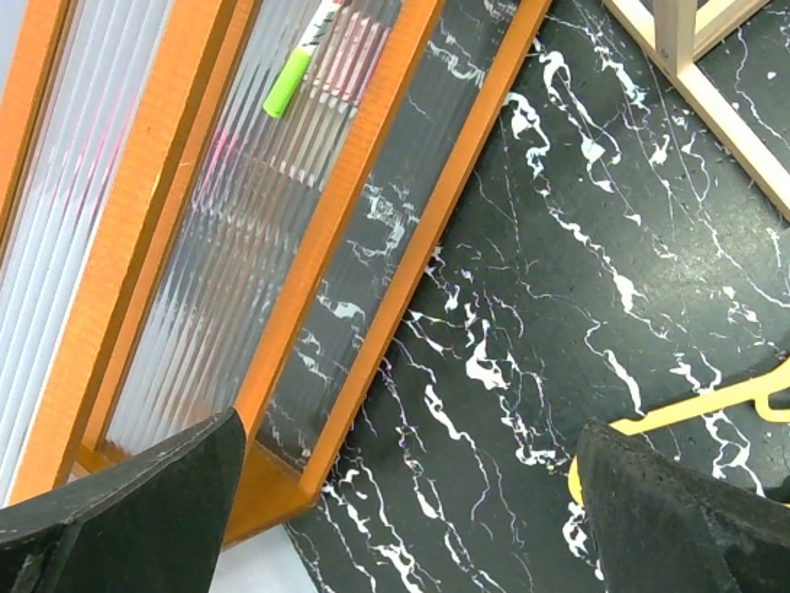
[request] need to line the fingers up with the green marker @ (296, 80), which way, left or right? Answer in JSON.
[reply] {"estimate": "left"}
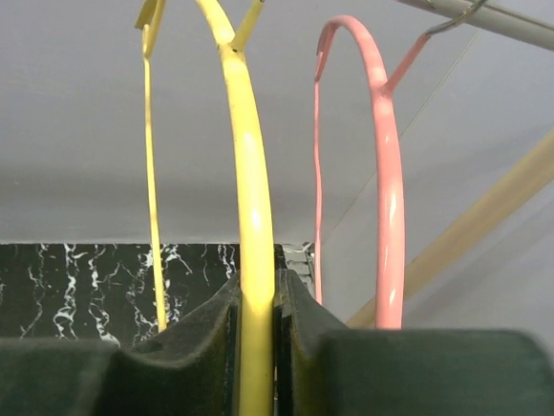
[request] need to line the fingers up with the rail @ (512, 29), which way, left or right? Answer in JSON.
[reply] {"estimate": "right"}
